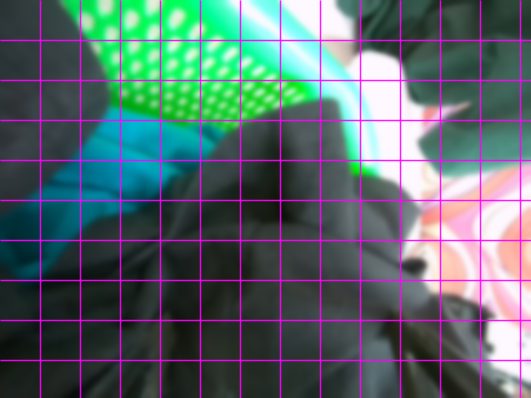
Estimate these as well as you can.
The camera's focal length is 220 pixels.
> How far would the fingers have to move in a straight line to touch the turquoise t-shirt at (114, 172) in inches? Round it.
Approximately 3 inches
